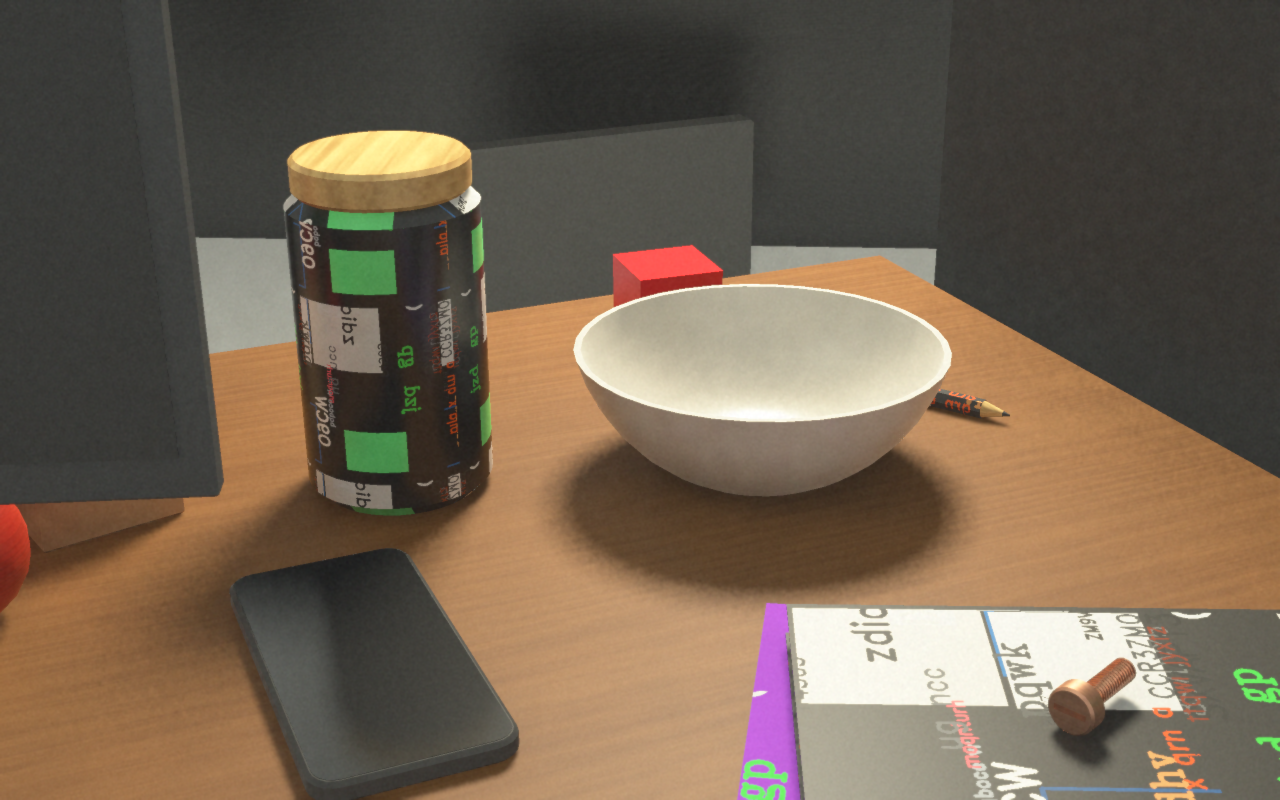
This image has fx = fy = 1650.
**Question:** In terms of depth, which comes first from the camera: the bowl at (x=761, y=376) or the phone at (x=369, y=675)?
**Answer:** The phone

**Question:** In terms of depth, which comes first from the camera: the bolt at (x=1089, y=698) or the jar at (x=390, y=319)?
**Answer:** The bolt

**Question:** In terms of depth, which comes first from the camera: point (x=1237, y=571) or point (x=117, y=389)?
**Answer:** Point (x=117, y=389)

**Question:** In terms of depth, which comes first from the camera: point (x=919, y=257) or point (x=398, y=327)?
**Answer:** Point (x=398, y=327)

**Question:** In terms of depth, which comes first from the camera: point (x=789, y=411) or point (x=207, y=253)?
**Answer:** Point (x=789, y=411)

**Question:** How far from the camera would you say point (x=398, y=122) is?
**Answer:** Roughly 344.4 cm

